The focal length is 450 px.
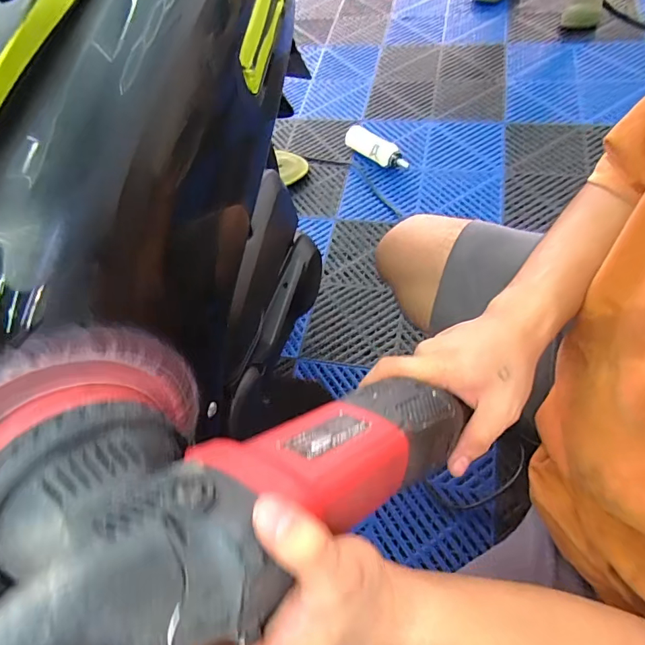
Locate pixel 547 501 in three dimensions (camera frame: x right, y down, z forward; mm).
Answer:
(207, 164, 412)

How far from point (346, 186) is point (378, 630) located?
1.10 metres

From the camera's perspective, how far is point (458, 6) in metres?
1.64

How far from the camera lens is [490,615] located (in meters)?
0.26

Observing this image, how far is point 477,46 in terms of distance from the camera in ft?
4.82

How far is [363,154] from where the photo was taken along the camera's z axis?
1232 millimetres

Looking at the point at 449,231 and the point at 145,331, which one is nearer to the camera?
the point at 145,331

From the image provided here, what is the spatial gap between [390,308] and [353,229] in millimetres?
258

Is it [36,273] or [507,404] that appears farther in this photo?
[507,404]

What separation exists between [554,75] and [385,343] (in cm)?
102.5

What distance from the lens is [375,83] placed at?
1.44 m

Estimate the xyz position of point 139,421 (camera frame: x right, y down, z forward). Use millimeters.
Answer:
(-97, 52, 237)

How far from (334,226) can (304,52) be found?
82.0cm

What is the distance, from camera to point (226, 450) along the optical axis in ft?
0.79

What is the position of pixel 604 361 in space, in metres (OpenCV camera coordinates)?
(0.234, 0.032, 0.370)

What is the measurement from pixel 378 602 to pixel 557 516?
10.19 inches

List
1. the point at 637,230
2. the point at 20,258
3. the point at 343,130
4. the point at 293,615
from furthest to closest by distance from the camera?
the point at 343,130, the point at 637,230, the point at 20,258, the point at 293,615

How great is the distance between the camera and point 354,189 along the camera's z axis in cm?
119.4

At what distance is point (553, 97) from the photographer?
1277mm

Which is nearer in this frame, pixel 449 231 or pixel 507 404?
pixel 507 404

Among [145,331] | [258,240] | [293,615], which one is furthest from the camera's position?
[258,240]

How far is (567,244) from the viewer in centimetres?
39.0

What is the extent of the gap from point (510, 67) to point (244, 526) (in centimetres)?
158.4
